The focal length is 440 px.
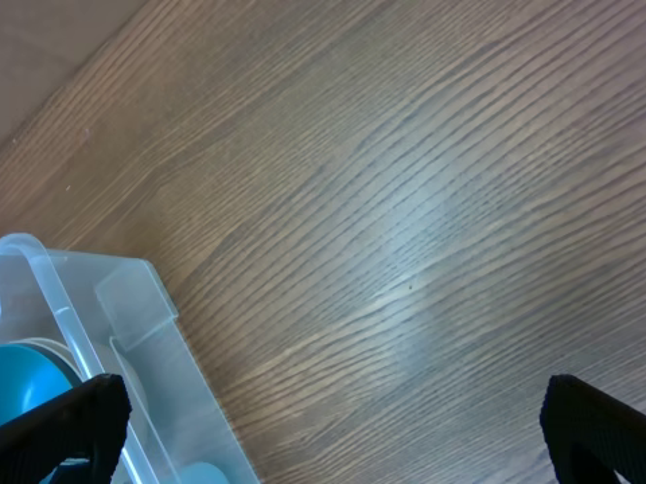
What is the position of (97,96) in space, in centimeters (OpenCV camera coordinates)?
(-24.0, -15.5, 46.4)

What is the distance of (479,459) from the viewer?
0.340 meters

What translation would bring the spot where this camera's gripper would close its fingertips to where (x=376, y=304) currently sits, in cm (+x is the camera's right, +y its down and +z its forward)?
(4.4, 1.8, 27.3)

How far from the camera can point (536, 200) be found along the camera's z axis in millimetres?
329

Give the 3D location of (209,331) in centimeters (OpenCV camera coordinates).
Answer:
(-10.8, 8.5, 41.8)

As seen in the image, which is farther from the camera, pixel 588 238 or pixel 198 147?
pixel 198 147

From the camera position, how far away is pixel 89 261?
378 millimetres

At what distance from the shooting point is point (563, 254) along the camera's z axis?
323mm

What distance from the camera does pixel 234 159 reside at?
411 mm

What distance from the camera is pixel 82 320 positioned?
309 millimetres

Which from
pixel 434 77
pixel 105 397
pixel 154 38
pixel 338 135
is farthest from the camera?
pixel 154 38

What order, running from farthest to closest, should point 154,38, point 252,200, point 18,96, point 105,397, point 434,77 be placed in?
point 18,96, point 154,38, point 252,200, point 434,77, point 105,397

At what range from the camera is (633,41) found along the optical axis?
1.016 feet

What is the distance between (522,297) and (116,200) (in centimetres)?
39.7

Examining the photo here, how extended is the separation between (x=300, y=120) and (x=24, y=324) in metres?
0.314

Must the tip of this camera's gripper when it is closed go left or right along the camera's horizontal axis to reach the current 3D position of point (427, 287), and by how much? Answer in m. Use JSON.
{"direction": "right", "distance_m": 0.084}

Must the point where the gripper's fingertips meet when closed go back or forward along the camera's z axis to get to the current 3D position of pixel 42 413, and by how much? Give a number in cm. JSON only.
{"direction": "back", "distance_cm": 2.1}

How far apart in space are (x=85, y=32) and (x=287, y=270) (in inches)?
12.74

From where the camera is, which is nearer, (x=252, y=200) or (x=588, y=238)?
(x=588, y=238)

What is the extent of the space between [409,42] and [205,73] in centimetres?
19.6

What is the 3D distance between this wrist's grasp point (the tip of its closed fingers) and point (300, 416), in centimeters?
31.7

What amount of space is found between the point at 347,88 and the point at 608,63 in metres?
0.199

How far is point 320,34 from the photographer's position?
0.385 m

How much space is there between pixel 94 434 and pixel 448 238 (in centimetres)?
30.4

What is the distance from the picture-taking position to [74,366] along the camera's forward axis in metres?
0.357

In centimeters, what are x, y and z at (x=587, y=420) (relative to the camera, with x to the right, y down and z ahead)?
(4.7, 3.2, 7.6)

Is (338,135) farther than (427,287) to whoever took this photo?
Yes
